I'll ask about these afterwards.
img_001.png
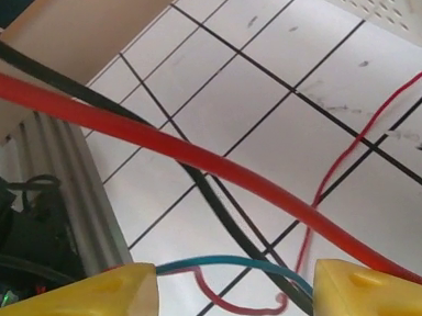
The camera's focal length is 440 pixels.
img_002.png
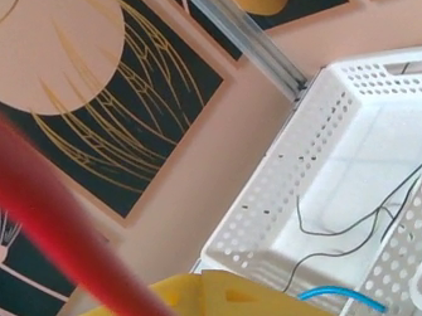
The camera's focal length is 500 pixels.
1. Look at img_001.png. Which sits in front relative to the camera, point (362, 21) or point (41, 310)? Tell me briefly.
Point (41, 310), I think.
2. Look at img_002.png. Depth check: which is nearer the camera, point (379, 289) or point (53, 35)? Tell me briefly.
That's point (379, 289).
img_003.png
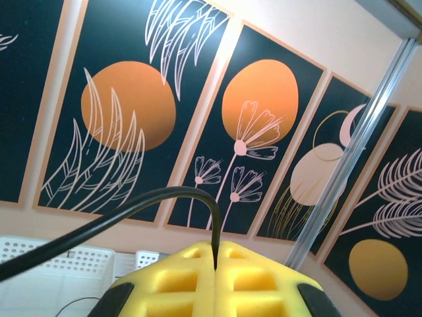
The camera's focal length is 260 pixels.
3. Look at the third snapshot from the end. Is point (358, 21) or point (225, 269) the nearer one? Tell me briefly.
I'd say point (225, 269).
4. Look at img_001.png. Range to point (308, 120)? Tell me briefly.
I'd estimate 34.2 centimeters.
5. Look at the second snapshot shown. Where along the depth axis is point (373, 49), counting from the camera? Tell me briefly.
About 78.1 centimeters.
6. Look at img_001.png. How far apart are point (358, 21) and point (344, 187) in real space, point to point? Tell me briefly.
Estimated: 16.1 centimeters.
